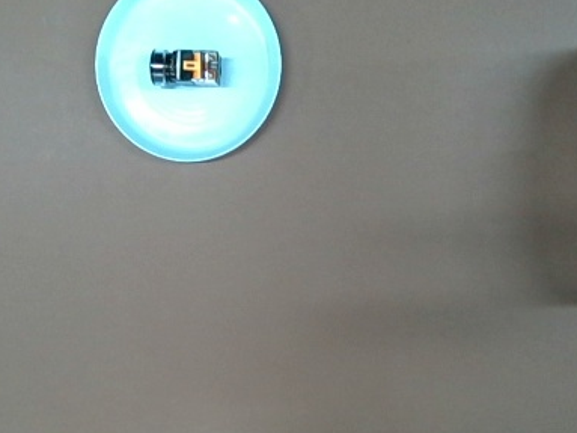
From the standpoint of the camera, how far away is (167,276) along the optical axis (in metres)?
0.616

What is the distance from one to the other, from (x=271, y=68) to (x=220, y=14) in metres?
0.074

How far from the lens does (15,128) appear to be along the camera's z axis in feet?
1.966

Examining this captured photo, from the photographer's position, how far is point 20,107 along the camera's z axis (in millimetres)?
597

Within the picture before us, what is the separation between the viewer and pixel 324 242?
616 mm

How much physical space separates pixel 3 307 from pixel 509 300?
0.545 m

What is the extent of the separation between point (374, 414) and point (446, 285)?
0.160m

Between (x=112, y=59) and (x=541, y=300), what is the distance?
0.507 meters

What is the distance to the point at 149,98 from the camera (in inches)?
23.46

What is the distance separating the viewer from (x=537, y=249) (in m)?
0.621

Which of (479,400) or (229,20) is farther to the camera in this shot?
(479,400)

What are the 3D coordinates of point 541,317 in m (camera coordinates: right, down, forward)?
(0.264, 0.107, 0.627)

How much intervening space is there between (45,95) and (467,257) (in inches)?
18.47

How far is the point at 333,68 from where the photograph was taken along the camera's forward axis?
0.601 m

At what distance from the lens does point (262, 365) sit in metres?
0.626

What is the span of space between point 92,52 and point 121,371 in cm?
34.1

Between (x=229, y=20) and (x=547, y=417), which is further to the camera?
(x=547, y=417)

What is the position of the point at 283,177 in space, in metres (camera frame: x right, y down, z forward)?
(-0.006, -0.040, 0.610)

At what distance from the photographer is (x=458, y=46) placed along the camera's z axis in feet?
1.973

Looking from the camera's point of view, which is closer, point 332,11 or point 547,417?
point 332,11

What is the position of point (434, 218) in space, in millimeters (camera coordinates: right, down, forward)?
(149, 2, 616)
